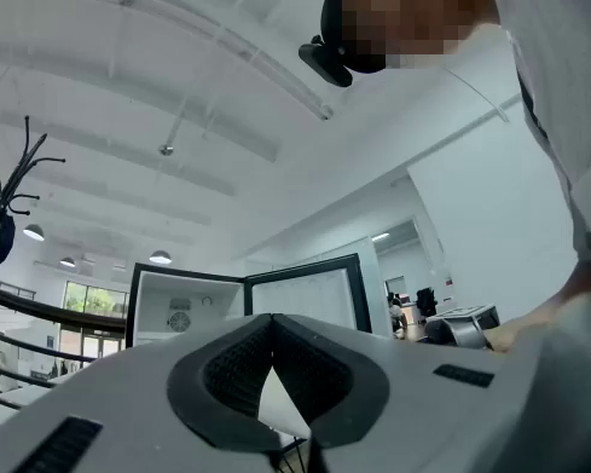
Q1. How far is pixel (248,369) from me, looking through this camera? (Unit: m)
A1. 0.08 metres

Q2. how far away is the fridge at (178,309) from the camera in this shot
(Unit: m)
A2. 0.76 metres

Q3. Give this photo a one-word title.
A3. Workspace

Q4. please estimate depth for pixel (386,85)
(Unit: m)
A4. 2.32 metres

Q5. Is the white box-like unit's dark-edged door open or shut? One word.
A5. Open

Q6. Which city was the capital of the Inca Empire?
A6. Cusco was the capital of the Inca Empire.

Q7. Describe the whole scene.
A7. A wide-angle view looks up past dark gripper jaws in a bright room with a high white ceiling and hanging lamps. A white unit with a dark-edged door stands behind the gripper, and a person in a light top with a blurred face leans in from the right. A coat-rack-like stand is at the left, with windows and greenery in the background.

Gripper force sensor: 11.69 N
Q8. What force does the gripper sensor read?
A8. The gripper force sensor reads 11.69 N.

